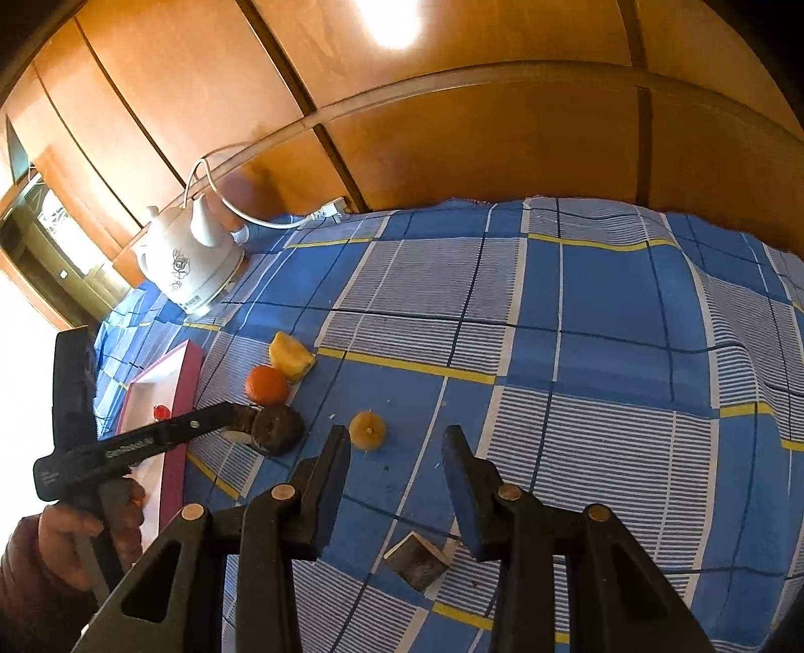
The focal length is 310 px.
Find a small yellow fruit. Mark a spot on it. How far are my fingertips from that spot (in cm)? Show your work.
Where the fingertips would meet: pixel (398, 436), depth ≈ 12.9 cm
Small yellow fruit: pixel (368, 430), depth ≈ 20.0 cm
Ahead = object depth - fingertip depth = 20.0 - 12.9 = 7.1 cm
Right of the fingertips ≈ -1.9 cm
Down from the fingertips ≈ 1.6 cm
Distance = √(ahead² + right² + down²) = √(7.1² + (-1.9)² + 1.6²) = 7.5 cm
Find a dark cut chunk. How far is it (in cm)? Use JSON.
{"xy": [417, 558], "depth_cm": 13.4}
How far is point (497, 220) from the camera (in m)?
0.290
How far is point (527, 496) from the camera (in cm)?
7.5
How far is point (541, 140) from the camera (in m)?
0.247
